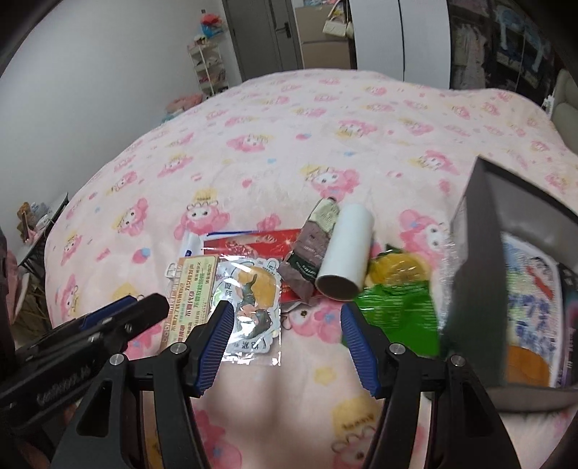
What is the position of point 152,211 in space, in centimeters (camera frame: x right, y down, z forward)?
(-22.6, -5.9, 32.6)

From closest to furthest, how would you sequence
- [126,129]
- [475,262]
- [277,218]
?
1. [475,262]
2. [277,218]
3. [126,129]

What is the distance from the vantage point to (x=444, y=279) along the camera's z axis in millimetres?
191

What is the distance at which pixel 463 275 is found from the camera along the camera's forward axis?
0.538 ft

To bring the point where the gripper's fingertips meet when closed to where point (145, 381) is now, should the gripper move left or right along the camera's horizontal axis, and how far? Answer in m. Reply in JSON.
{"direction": "left", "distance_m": 0.052}

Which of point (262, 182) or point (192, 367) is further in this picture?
point (262, 182)

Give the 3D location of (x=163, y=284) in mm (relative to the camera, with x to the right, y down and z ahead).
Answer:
(-143, 44, 230)

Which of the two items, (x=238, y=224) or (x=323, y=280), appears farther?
(x=238, y=224)

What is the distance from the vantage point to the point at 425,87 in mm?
584

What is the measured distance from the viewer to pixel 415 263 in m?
0.170

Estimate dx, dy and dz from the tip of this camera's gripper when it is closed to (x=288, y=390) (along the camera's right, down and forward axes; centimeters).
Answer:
(0.1, 8.2, 2.7)

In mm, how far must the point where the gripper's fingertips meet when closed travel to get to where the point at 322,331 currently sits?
75

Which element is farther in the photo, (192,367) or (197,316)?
(197,316)

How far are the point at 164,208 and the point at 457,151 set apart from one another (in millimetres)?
571

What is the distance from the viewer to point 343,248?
0.197 m

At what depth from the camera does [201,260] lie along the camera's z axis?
0.732 feet

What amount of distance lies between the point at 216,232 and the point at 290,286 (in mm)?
128

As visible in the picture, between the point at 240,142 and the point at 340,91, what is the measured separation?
46.1 centimetres

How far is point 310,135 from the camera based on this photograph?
0.410 m

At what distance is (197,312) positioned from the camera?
0.190 meters

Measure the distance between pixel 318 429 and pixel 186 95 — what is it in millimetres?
2487

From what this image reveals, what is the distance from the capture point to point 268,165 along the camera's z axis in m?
0.351

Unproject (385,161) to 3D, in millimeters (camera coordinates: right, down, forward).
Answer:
(164, -141, 328)

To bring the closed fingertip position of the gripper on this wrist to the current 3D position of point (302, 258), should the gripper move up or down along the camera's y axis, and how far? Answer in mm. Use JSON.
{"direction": "up", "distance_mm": 25}

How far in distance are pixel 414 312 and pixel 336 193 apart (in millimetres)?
185

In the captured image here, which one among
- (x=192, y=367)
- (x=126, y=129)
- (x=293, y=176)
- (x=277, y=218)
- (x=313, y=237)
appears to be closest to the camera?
(x=192, y=367)

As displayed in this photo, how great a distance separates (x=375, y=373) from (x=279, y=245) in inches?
7.22
